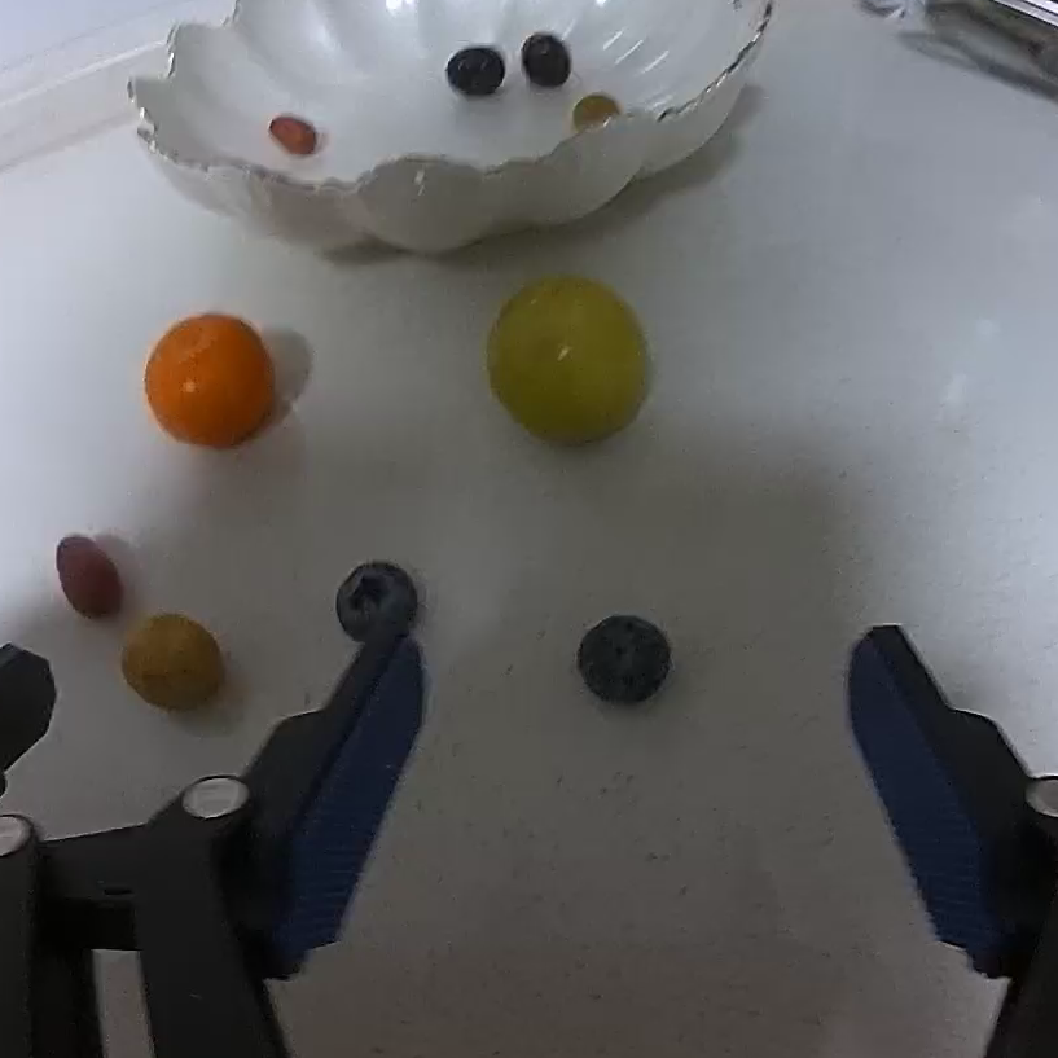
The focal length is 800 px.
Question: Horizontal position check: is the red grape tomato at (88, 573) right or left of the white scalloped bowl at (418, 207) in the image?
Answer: left

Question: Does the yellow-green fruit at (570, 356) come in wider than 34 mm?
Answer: yes

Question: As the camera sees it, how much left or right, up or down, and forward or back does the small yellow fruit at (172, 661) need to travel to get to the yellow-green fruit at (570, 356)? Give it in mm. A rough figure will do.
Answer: right by 101, up by 79 and forward by 45

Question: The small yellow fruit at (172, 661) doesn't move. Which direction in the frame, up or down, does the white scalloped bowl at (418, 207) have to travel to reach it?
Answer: down

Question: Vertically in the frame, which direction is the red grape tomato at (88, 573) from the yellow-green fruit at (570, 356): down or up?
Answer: down

